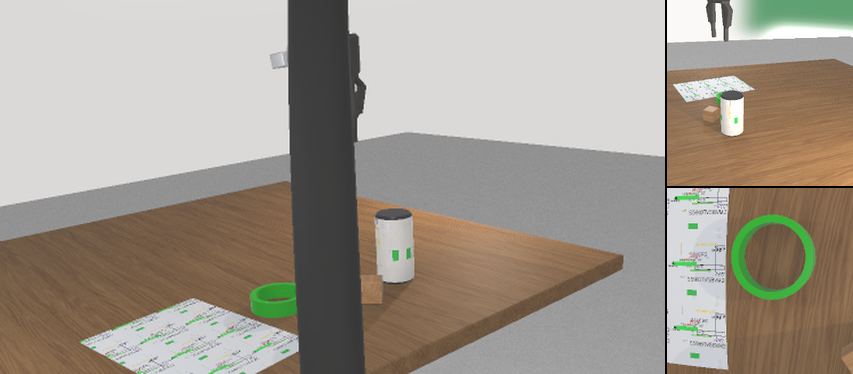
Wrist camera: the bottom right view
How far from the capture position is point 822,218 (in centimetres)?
37.2

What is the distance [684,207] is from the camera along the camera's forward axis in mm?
415

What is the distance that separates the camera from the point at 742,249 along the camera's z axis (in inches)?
15.29

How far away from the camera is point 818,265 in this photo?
1.241 ft
